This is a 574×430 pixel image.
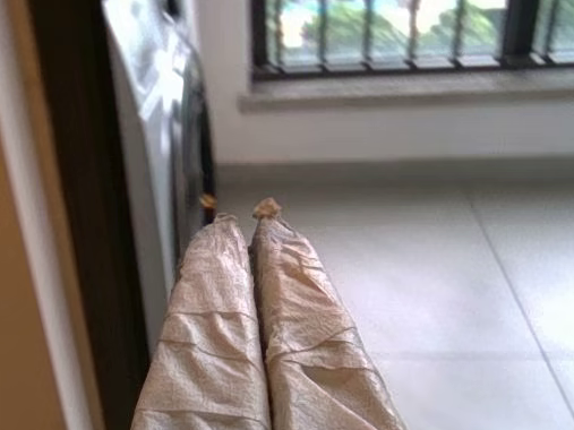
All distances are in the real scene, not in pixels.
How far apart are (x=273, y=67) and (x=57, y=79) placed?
1.935 metres

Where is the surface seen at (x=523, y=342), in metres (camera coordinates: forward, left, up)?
(1.725, -0.531, -0.294)

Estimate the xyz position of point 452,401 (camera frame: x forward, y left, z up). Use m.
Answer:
(1.547, -0.339, -0.389)

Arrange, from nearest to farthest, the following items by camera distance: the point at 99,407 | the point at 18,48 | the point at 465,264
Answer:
the point at 18,48 < the point at 99,407 < the point at 465,264

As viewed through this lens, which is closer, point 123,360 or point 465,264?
point 123,360

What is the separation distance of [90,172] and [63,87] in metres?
0.068

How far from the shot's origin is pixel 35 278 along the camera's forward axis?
495mm

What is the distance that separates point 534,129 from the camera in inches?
95.93

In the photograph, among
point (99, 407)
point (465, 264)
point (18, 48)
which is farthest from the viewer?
point (465, 264)

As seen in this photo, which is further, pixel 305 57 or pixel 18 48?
pixel 305 57

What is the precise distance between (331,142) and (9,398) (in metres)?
1.920

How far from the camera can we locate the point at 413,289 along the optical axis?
1.907 m

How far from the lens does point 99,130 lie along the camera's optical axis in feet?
1.759

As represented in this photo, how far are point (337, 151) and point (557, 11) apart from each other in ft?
2.561

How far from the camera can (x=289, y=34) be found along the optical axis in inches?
93.46

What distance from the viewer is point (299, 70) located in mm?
2421

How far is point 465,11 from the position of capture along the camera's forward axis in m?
2.409

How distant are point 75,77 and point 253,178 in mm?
1933

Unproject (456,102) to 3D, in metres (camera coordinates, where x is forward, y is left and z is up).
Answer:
(2.369, -0.509, 0.334)

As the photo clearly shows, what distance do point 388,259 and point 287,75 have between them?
28.76 inches

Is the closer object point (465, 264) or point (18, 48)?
point (18, 48)

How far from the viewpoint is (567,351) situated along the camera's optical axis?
1703 mm

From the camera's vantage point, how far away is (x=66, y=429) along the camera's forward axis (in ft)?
1.865
